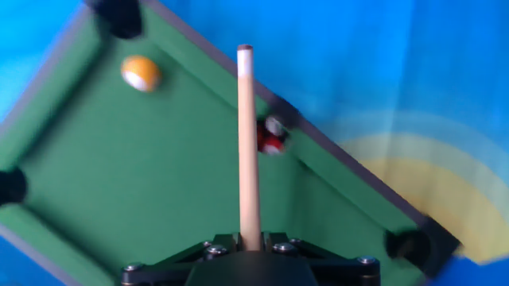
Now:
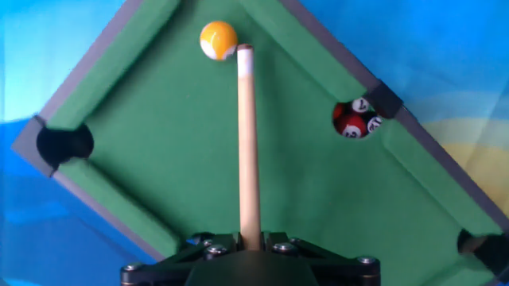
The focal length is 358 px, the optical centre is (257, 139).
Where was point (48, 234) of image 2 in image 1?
out of view
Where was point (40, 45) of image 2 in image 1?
out of view
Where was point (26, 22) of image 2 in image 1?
out of view
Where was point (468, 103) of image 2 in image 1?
[367, 123]
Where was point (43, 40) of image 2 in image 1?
out of view
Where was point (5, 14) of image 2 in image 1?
out of view
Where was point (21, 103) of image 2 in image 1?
out of view
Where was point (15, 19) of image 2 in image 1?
out of view
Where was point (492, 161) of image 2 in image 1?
[406, 170]
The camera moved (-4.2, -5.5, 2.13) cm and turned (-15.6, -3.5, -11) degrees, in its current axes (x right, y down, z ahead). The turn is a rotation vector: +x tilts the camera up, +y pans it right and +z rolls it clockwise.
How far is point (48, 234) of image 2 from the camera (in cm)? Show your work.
Match in image 1: out of view, so can't triangulate
Depth by eye ~ 40.4 cm
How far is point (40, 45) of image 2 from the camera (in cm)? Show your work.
Match in image 1: out of view, so can't triangulate
Depth by eye ~ 34.2 cm
